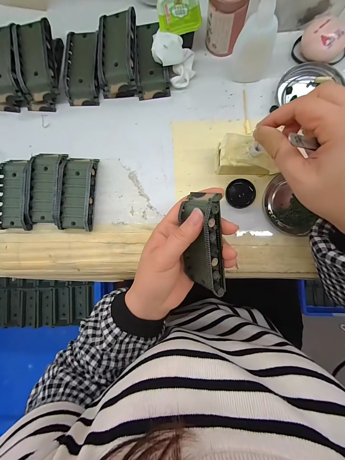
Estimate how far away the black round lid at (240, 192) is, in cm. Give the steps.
Opposite edges: (225, 193), (256, 193)
True span ~ 3.9 cm
Span in the image = 256 - 225 = 31 px
Focal length ~ 210 px
Distance = focal length * true span / span in the image = 210 * 3.9 / 31 = 26.4 cm
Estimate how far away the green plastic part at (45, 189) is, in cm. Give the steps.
Opposite edges: (48, 154), (47, 223)
True span ~ 9.3 cm
Span in the image = sqrt((48 - 47)**2 + (223 - 154)**2) = 69 px
Distance = focal length * true span / span in the image = 210 * 9.3 / 69 = 28.3 cm
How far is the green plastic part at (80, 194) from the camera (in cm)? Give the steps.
Opposite edges: (81, 158), (75, 228)
True span ~ 9.4 cm
Span in the image = sqrt((81 - 75)**2 + (228 - 158)**2) = 70 px
Distance = focal length * true span / span in the image = 210 * 9.4 / 70 = 28.2 cm
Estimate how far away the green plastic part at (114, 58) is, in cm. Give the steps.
Opposite edges: (116, 13), (117, 98)
True span ~ 11.0 cm
Span in the image = sqrt((117 - 116)**2 + (98 - 13)**2) = 85 px
Distance = focal length * true span / span in the image = 210 * 11.0 / 85 = 27.2 cm
